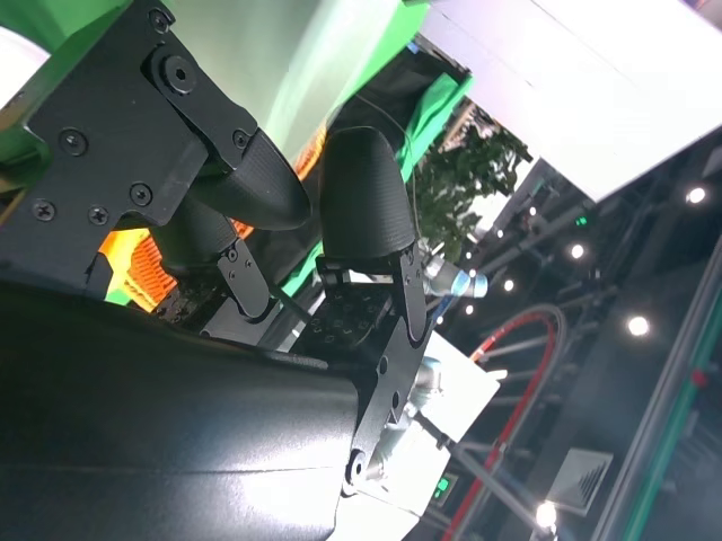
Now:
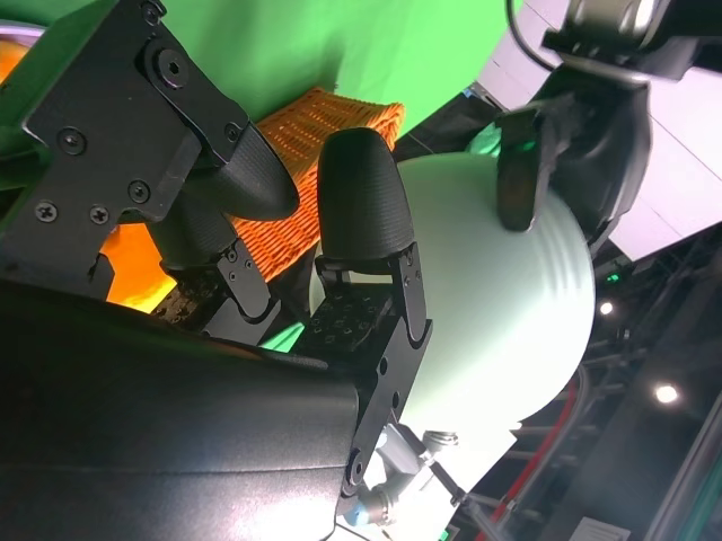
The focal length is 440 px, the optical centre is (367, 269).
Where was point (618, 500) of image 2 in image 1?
[600, 430]
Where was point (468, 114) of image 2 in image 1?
[416, 70]
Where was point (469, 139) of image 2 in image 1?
[419, 95]
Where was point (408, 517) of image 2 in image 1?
[404, 470]
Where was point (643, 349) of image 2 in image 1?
[614, 287]
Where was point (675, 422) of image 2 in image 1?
[647, 350]
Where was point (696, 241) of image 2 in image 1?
[657, 176]
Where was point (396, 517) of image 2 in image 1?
[391, 472]
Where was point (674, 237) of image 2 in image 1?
[631, 174]
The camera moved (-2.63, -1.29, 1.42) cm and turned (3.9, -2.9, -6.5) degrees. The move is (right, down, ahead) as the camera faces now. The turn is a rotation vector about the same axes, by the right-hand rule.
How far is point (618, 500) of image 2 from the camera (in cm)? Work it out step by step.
In image 1: (600, 430)
Lens distortion: small
Corrected for the turn = (600, 430) rotated by (-3.9, 2.9, 6.5) degrees = (614, 499)
Shift in x = 614 - 618 = -4 px, too small to triangulate
Estimated depth ≈ 313.0 cm
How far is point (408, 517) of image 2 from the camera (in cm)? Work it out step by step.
In image 1: (404, 470)
Lens distortion: small
Corrected for the turn = (404, 470) rotated by (-3.9, 2.9, 6.5) degrees = (402, 513)
Shift in x = 402 - 408 = -6 px, too small to triangulate
Estimated depth ≈ 188.3 cm
